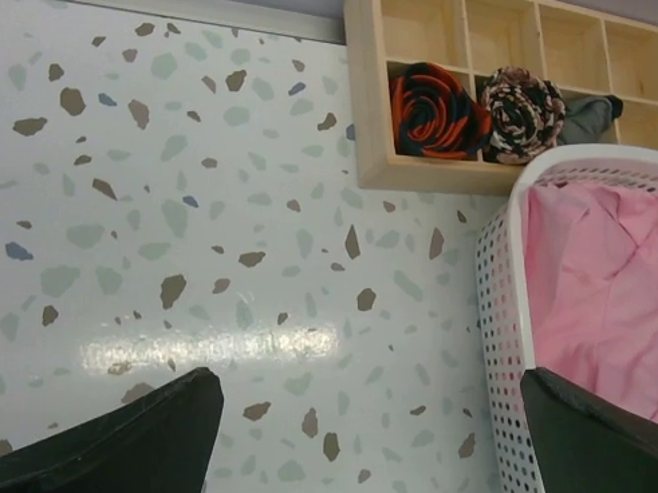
Question: Using the pink cloth at [655, 308] as the anchor, which vertical direction in the image is the wooden compartment box at [475, 30]? Pick up or down.
(A) up
(B) down
Answer: A

Question: To bring the pink cloth at [655, 308] to the wooden compartment box at [475, 30], should the robot move it toward the left or the right side of the image?
(A) left
(B) right
Answer: A

